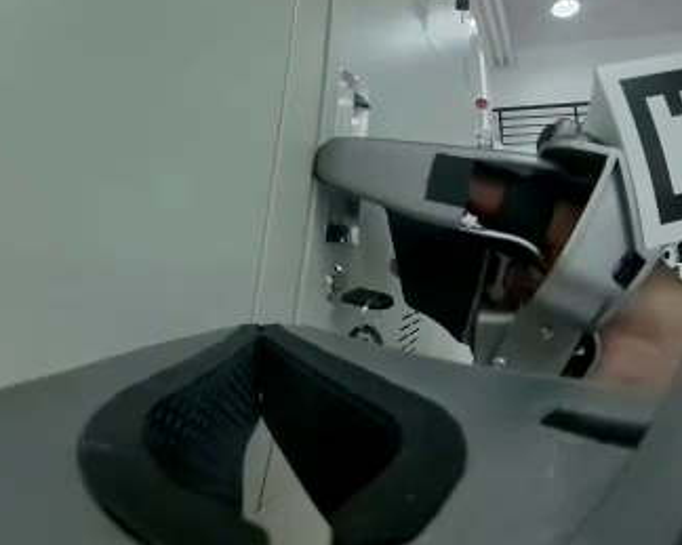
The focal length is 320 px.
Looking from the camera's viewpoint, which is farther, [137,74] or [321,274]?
[321,274]

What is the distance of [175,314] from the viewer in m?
0.104

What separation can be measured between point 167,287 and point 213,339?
0.024 metres

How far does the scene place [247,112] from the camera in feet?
0.367

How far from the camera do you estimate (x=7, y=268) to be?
0.054 metres

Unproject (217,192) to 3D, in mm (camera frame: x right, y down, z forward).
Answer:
(-45, -28, 109)

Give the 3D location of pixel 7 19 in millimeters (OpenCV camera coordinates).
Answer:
(-80, -57, 33)

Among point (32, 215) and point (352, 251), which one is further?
point (352, 251)

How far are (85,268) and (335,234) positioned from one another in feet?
0.427

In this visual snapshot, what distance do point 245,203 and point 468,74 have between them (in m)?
0.680

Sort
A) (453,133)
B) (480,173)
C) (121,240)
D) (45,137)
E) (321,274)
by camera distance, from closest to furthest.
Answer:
(45,137)
(121,240)
(480,173)
(321,274)
(453,133)

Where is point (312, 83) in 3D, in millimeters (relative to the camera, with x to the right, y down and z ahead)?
(-11, -96, 145)

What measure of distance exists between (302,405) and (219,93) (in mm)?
110

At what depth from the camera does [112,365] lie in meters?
0.074

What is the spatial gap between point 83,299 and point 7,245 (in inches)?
1.06

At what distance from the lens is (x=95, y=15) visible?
0.052 m

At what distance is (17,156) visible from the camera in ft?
0.161

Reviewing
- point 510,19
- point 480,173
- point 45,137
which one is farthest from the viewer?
point 510,19

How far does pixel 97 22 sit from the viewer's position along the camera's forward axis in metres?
0.053

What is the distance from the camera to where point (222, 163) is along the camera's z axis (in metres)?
0.107

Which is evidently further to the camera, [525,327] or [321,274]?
[321,274]

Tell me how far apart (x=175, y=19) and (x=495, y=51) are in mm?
7620

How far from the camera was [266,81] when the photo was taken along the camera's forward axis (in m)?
0.117
